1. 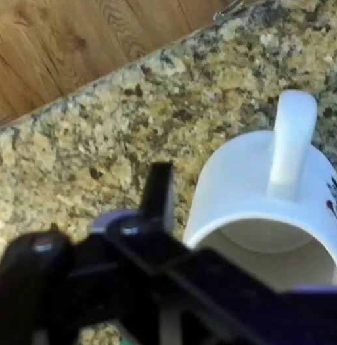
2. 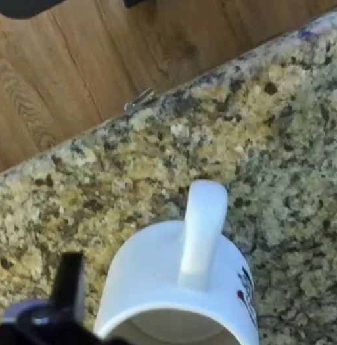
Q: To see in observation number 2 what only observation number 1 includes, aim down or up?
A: Down
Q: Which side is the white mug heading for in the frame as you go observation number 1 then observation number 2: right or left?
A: Left
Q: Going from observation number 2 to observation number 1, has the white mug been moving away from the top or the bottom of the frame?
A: The bottom
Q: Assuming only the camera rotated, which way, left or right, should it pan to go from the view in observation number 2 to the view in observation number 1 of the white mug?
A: Left
